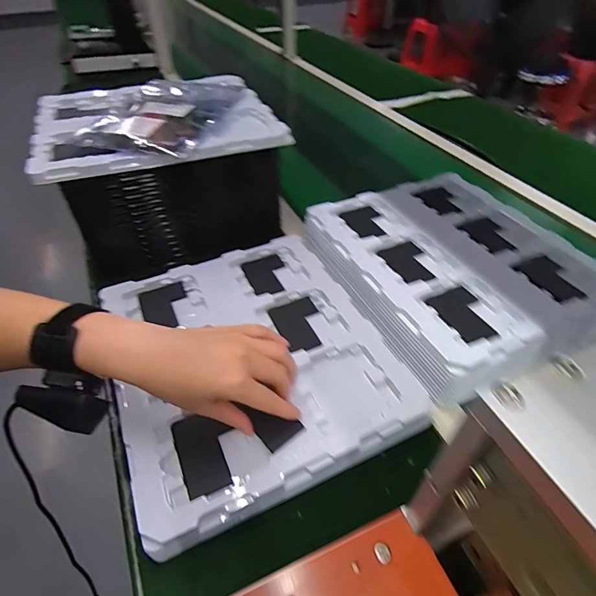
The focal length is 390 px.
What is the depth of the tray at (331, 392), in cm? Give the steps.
Edges: (137, 529), (422, 386)
Actual span ≈ 35.5 cm
Span in the image = √((422 - 137)² + (529 - 386)²) = 319 px
Depth = focal length · actual span / span in the image = 390 · 35.5 / 319 = 43.4 cm
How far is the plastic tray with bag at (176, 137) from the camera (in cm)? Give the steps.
Edges: (25, 164), (289, 127)
Actual span ≈ 37.5 cm
Span in the image = √((289 - 25)² + (164 - 127)²) = 267 px
Depth = focal length · actual span / span in the image = 390 · 37.5 / 267 = 54.8 cm
